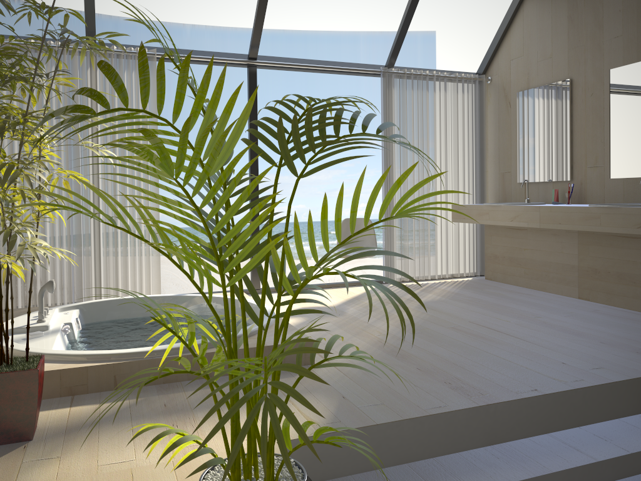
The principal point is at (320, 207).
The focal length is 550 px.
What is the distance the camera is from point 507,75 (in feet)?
18.1

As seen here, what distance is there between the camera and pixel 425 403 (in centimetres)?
232

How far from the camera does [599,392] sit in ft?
8.23

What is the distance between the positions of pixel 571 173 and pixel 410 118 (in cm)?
156

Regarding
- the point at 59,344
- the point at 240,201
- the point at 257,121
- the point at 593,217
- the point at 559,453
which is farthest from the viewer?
the point at 593,217

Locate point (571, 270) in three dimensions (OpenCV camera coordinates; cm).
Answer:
(209, 53, 461)

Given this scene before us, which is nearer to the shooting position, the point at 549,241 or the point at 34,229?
the point at 34,229

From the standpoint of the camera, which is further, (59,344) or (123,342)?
(123,342)

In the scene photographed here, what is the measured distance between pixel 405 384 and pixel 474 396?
318 mm

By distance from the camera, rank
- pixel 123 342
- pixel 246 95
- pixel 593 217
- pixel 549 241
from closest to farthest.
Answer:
pixel 123 342, pixel 593 217, pixel 549 241, pixel 246 95

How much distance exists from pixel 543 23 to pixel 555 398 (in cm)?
375

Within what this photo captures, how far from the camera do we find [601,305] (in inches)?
169

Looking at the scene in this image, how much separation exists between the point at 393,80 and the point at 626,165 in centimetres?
217

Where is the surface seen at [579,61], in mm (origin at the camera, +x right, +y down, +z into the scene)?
(2179, -1225, 4665)

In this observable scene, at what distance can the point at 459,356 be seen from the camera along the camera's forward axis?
2.98m

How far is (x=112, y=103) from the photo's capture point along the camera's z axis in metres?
4.46

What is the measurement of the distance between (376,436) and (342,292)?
2902mm

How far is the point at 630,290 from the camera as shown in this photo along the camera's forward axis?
4.10 meters

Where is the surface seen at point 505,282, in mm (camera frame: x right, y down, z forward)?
(1799, 728, 5388)

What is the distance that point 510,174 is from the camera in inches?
216

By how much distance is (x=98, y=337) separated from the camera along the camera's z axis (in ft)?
11.3

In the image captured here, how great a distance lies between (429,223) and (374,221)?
10.3 metres

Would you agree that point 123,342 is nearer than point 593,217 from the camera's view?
Yes
